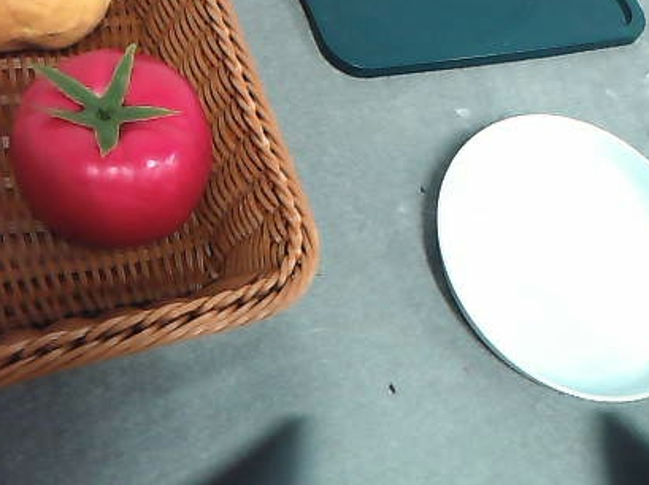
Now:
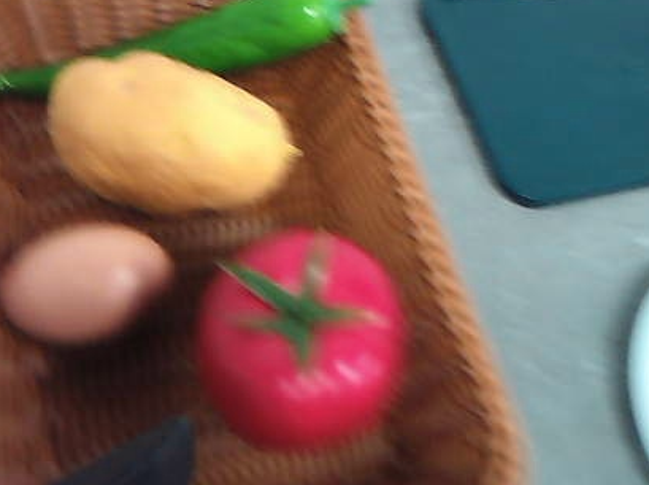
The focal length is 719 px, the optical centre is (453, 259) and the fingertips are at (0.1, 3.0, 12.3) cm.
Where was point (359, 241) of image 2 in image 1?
[177, 72]
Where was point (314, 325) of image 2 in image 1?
[120, 123]
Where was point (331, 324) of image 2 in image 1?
[136, 122]
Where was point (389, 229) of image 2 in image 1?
[208, 66]
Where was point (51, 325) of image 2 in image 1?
out of view
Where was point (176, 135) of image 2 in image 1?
out of view
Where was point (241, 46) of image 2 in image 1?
out of view
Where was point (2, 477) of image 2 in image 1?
out of view
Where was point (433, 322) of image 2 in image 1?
[245, 143]
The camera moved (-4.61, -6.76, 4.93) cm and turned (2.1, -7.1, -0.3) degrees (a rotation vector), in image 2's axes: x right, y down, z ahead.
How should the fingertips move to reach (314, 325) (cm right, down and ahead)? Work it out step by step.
Match in image 1: (120, 123)
Lens distortion: small
With the camera's turn undone = (120, 123) rotated by (-2.1, 7.1, 0.3) degrees = (225, 154)
Disparity in y = 154 − 325 = -171 px
Pixels from centre = 154 − 259 = -105 px
Depth = (focal length × move down − pixels from centre × move ahead) / disparity = (719 × (-6.76) − (-105) × 4.93) / (-171) = (-4860.44 − (-517.65)) / (-171) = -4342.79 / (-171) = 25.4 cm
Right of the camera = (x − centre x) × depth / focal length = (314 − 453) × 25.4 / 719 = -4.9 cm
Down from the camera = (y − centre y) × depth / focal length = (325 − 259) × 25.4 / 719 = 2.3 cm
Offset = (right, down, depth) − fingertips = (-4.9, 2.3, 25.4) − (0.1, 3.0, 12.3) = (-5.0, -0.7, 13.1) cm
Between the fingers? no
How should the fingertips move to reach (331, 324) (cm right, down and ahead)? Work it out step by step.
Match in image 1: (136, 122)
Lens distortion: small
With the camera's turn undone = (136, 122) rotated by (-2.1, 7.1, 0.3) degrees = (240, 153)
Disparity in y = 153 − 324 = -171 px
Pixels from centre = 153 − 259 = -106 px
Depth = (focal length × move down − pixels from centre × move ahead) / disparity = (719 × (-6.76) − (-106) × 4.93) / (-171) = (-4860.44 − (-522.58)) / (-171) = -4337.86 / (-171) = 25.4 cm
Right of the camera = (x − centre x) × depth / focal length = (331 − 453) × 25.4 / 719 = -4.3 cm
Down from the camera = (y − centre y) × depth / focal length = (324 − 259) × 25.4 / 719 = 2.3 cm
Offset = (right, down, depth) − fingertips = (-4.3, 2.3, 25.4) − (0.1, 3.0, 12.3) = (-4.4, -0.7, 13.1) cm
Between the fingers? no
